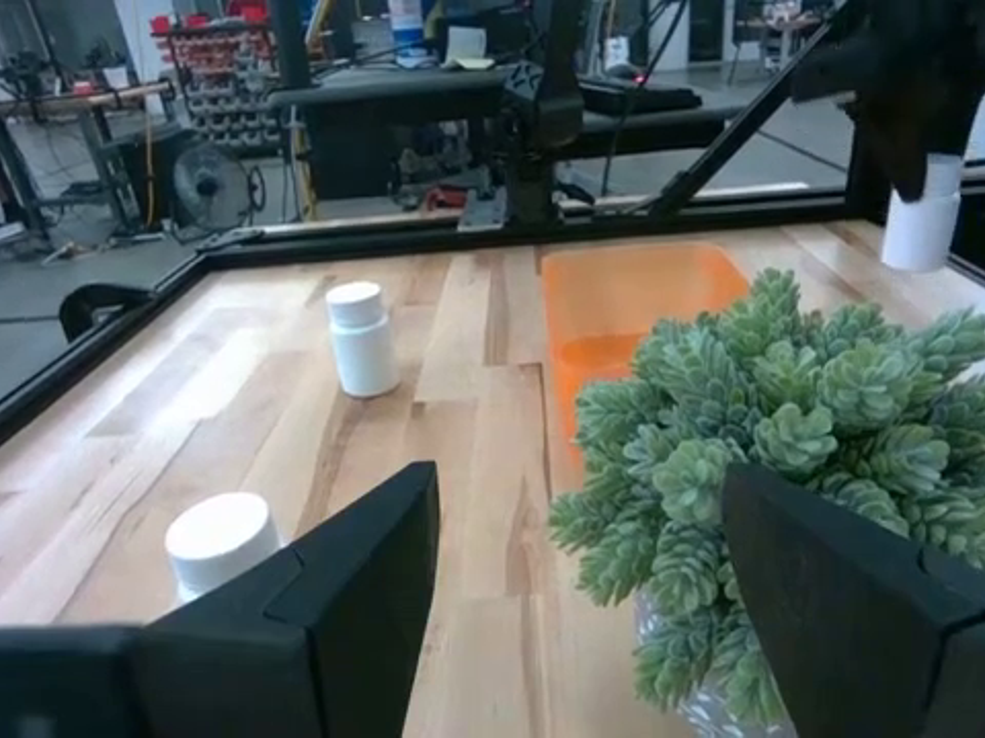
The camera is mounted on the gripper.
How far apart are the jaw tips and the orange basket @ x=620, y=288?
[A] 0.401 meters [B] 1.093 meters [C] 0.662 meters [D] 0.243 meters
A
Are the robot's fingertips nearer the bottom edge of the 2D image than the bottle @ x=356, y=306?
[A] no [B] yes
B
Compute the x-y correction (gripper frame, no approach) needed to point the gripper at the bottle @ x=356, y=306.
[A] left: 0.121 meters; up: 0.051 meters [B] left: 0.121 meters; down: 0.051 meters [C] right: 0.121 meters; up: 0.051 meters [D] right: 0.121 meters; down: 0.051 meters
B
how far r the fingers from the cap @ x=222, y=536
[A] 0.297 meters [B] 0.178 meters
B
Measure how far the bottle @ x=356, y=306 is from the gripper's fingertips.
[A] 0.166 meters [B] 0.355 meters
B
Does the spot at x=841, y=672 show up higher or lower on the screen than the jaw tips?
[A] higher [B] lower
B
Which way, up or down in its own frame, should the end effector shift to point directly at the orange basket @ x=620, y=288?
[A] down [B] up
A
